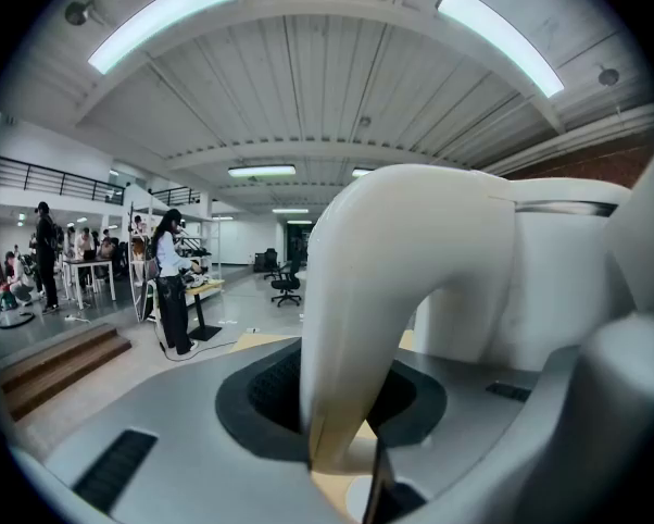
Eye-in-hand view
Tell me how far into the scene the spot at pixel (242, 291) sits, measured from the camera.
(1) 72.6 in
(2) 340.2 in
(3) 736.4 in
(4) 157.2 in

(4) 157.2 in

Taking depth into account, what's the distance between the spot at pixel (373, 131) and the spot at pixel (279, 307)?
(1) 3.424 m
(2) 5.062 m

(1) 3.424 m

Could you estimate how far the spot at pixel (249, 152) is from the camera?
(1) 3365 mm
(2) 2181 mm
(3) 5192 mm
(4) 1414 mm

(2) 2181 mm

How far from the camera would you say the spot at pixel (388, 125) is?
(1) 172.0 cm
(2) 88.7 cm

(1) 172.0 cm

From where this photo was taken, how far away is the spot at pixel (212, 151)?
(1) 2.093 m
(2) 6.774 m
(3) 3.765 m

(1) 2.093 m

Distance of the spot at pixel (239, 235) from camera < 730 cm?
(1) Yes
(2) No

(1) Yes

